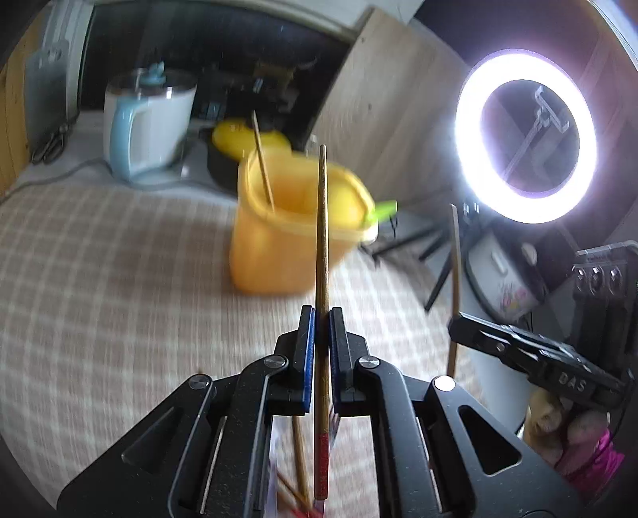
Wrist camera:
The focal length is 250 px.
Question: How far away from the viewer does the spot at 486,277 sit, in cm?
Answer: 53.0 cm

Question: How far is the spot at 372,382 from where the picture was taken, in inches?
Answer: 2.7 in

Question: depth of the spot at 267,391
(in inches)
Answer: 2.6 in

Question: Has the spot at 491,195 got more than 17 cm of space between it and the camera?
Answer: yep

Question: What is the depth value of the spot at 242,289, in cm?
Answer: 29.9 cm

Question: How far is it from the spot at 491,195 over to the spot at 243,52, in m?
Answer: 0.551 m

